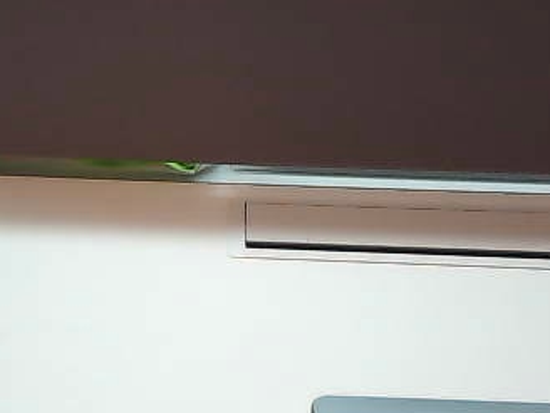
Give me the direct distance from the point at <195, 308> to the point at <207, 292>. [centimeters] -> about 2.1 cm
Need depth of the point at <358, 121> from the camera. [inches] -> about 26.3 in
